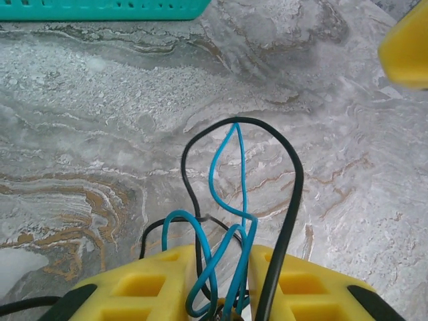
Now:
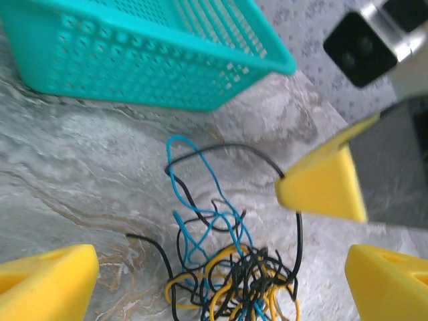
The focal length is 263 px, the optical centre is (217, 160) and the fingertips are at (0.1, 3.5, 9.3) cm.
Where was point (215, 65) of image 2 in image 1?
out of view
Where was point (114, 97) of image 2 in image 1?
[47, 14]
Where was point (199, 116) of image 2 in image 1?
[181, 26]
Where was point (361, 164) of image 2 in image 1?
out of view
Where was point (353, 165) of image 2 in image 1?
out of view
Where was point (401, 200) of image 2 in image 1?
out of view
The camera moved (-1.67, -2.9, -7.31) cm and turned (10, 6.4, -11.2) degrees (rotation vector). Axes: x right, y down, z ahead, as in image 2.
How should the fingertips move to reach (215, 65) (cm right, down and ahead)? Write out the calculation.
Match in image 1: out of view, so can't triangulate
Depth ~ 22.2 cm
Right of the camera = (x - centre x) * depth / focal length = (215 - 217) * 22.2 / 263 = -0.2 cm
Down from the camera = (y - centre y) * depth / focal length = (65 - 160) * 22.2 / 263 = -8.0 cm
Offset = (right, down, depth) - fingertips = (-0.2, -8.0, 22.2) - (0.1, 3.5, 9.3) = (-0.3, -11.5, 12.9) cm
Would closing now pinch that exact spot? no
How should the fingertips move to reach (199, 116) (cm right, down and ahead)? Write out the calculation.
Match in image 1: (181, 26)
Lens distortion: small
Corrected for the turn = (181, 26) rotated by (-10, -6.4, 11.2) degrees = (175, 71)
Parallax in y = 71 - 116 = -45 px
Pixels from centre = 71 - 160 = -89 px
Depth = (focal length * move down - pixels from centre * move ahead) / parallax = (263 * (-2.9) - (-89) * (-7.31)) / (-45) = (-762.7 - 650.59) / (-45) = -1413.29 / (-45) = 31.4 cm
Right of the camera = (x - centre x) * depth / focal length = (199 - 217) * 31.4 / 263 = -2.1 cm
Down from the camera = (y - centre y) * depth / focal length = (116 - 160) * 31.4 / 263 = -5.3 cm
Offset = (right, down, depth) - fingertips = (-2.1, -5.3, 31.4) - (0.1, 3.5, 9.3) = (-2.2, -8.8, 22.1) cm
Would closing now pinch that exact spot? no
